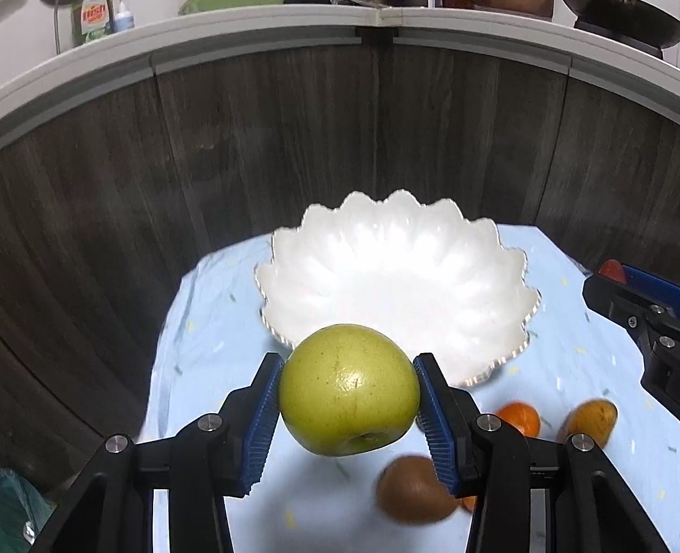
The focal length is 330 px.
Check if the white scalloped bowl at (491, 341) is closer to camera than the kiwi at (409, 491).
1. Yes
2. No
2. No
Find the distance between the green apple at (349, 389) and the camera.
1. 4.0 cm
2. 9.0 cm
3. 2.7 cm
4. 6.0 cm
2. 9.0 cm
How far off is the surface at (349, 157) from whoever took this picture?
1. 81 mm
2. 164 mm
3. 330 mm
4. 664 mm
4. 664 mm
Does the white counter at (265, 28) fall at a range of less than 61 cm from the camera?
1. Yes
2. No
1. Yes
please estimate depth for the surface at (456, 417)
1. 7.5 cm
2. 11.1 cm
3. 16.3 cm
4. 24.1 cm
1. 7.5 cm
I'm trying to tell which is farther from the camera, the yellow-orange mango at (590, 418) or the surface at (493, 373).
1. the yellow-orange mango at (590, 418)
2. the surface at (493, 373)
2. the surface at (493, 373)
